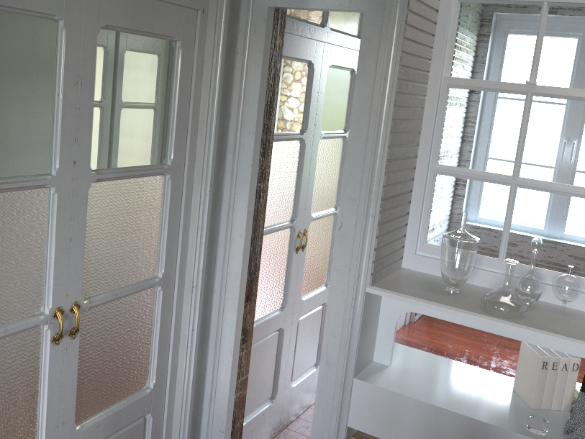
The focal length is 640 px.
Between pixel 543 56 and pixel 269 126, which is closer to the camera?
pixel 543 56

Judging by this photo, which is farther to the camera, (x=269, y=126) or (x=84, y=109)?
(x=269, y=126)

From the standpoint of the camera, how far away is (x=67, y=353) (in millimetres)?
1983

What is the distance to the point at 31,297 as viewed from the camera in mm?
1829

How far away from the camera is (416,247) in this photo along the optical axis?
2486 millimetres

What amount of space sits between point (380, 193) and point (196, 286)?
2.59 feet

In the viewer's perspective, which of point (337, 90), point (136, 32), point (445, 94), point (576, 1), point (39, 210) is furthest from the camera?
point (337, 90)

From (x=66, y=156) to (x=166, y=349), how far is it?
0.93 metres

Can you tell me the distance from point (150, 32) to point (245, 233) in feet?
2.73

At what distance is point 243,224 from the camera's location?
8.03 ft

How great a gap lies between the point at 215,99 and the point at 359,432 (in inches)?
52.6

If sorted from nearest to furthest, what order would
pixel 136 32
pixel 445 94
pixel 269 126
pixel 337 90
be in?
pixel 136 32 < pixel 445 94 < pixel 269 126 < pixel 337 90

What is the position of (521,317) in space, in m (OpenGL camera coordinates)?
(0.74, -0.31, -2.07)

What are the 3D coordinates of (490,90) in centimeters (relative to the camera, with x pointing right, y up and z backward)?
(71, 46, -228)

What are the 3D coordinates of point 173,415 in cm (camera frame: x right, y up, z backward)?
(-47, -77, -255)

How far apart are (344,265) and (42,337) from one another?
101cm

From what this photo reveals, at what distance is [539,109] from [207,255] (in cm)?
132

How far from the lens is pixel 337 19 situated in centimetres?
320

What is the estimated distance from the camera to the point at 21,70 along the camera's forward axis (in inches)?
64.6

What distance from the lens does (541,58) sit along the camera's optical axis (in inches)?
86.6

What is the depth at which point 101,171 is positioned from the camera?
1959mm

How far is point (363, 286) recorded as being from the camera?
224 centimetres
